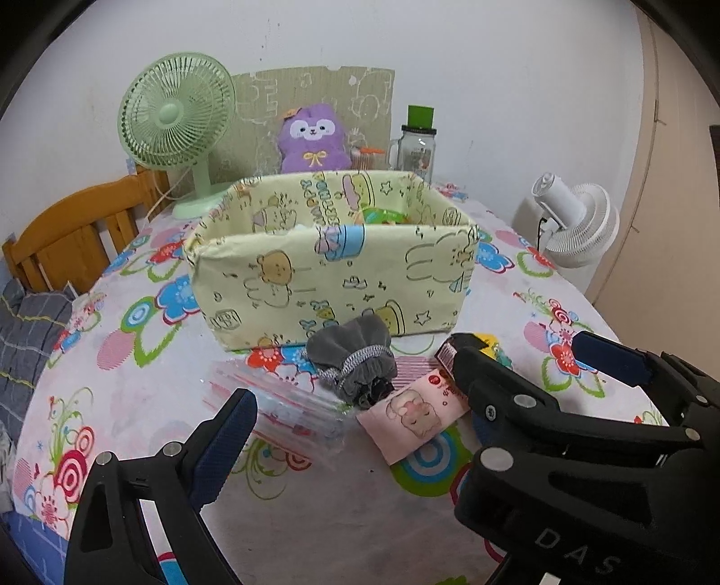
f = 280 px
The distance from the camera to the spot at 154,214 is 51.7 cm.
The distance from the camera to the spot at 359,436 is 16.2 cm.
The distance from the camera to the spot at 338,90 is 46.9 cm.
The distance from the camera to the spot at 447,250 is 17.0 cm.
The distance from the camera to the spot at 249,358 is 20.5 cm.
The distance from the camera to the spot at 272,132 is 50.8 cm.
